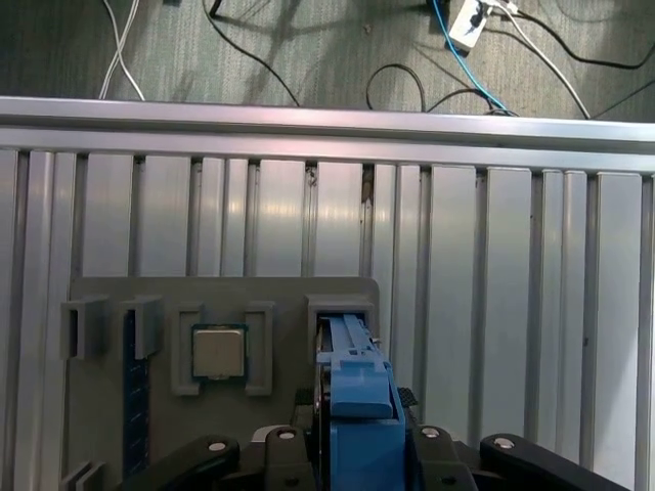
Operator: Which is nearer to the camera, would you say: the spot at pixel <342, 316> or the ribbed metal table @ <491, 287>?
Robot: the spot at pixel <342, 316>
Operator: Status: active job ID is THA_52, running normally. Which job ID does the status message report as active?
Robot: The active job ID is THA_52.
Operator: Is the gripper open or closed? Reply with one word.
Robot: Closed
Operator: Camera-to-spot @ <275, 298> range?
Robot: 269 millimetres
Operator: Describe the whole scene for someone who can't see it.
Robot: A grey fixture holding a square metal-topped chip and a dark blue strip sits on a ribbed metal table. Black gripper parts reach in from the bottom edge, around a bright blue piece. Beyond the table, several cables lie on a greyish floor.
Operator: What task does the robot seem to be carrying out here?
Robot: The robot seems to be handling a blue part at a slot in a grey fixture, as in an assembly or insertion task.
